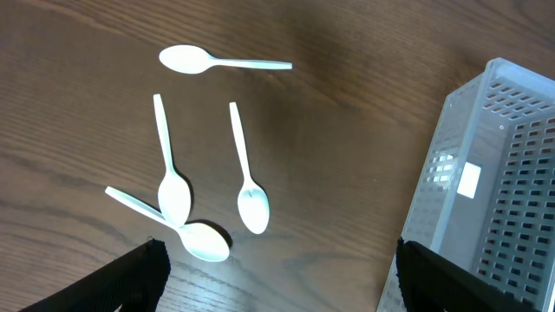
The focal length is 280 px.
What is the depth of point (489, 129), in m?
0.393
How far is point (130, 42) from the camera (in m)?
0.365
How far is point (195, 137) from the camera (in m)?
0.358
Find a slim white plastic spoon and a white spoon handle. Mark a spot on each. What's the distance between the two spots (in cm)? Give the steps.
Slim white plastic spoon: at (205, 243), depth ≈ 33.7 cm
White spoon handle: at (159, 107), depth ≈ 35.8 cm
Difference in the image plane ≈ 18.0 cm
Depth difference = 35.8 − 33.7 = 2.1 cm
Total distance = √(difference in the image plane² + depth difference²) = √(18.0² + 2.1²) = 18.1 cm
